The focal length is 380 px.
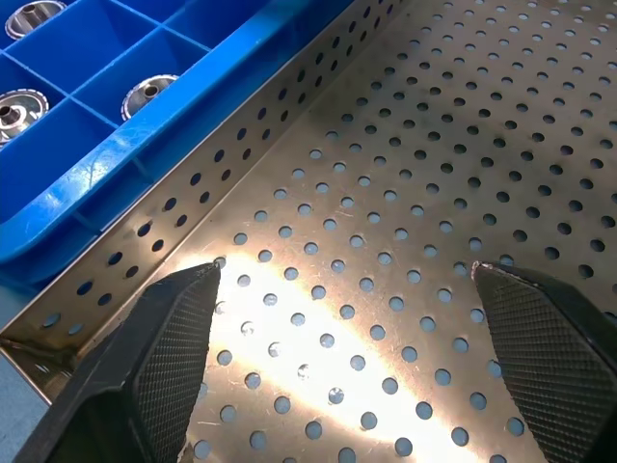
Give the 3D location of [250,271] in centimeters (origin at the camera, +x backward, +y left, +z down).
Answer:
(-19.3, 2.7, 2.0)

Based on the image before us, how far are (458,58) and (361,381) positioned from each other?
218mm

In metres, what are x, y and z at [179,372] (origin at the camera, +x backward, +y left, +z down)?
(-0.073, 0.024, 0.027)

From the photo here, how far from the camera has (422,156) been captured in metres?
0.220

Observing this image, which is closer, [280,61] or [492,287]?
[492,287]

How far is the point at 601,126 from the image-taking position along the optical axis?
0.738 feet

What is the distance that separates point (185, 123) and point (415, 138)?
132 mm

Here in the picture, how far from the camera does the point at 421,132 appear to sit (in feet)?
0.745

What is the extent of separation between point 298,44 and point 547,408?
19.3cm

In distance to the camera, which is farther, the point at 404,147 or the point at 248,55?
the point at 404,147

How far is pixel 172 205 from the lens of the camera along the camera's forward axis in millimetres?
176

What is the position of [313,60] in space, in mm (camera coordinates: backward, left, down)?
(-209, -6, -94)

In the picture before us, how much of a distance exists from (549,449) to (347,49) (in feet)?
0.747

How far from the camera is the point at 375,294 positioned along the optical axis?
7.30 inches

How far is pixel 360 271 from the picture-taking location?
7.51 inches

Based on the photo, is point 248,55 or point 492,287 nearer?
point 492,287

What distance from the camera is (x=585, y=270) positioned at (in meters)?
0.187

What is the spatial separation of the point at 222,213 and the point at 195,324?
0.429ft

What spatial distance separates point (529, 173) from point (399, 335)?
0.396 feet

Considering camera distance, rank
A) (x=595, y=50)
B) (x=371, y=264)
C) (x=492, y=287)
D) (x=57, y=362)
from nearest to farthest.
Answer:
(x=492, y=287), (x=57, y=362), (x=371, y=264), (x=595, y=50)

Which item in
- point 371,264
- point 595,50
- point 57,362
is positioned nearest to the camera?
point 57,362

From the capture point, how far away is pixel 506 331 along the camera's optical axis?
0.286 ft

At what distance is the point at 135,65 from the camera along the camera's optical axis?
0.194 m
